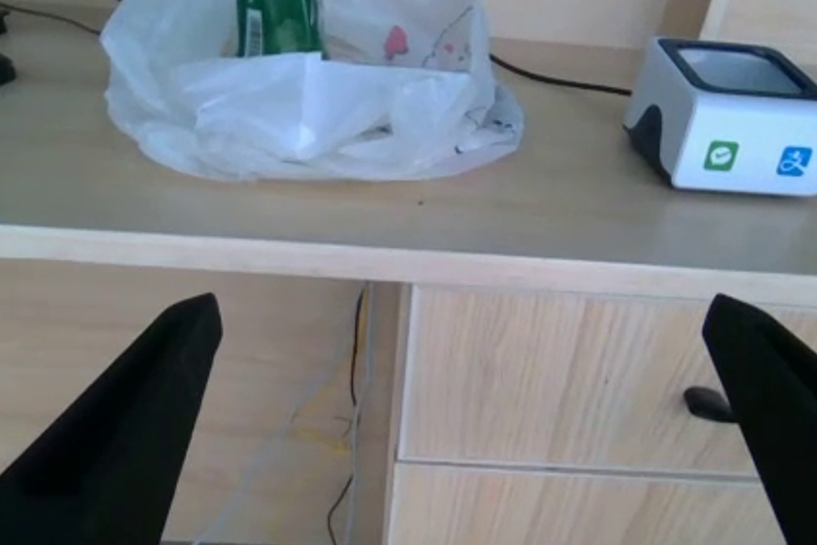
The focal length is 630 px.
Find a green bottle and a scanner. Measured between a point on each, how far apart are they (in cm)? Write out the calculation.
Green bottle: at (276, 14), depth ≈ 42.2 cm
Scanner: at (738, 121), depth ≈ 35.3 cm
Gap in the image plane ≈ 29.3 cm
Depth gap = 42.2 - 35.3 = 6.9 cm
Straight-line distance = √(gap in the image plane² + depth gap²) = √(29.3² + 6.9²) = 30.1 cm
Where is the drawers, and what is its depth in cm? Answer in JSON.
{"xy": [579, 398], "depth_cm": 35.8}
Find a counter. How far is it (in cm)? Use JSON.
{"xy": [189, 200], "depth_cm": 32.3}
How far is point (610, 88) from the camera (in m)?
0.546
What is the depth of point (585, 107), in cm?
50.5
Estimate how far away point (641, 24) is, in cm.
68.9
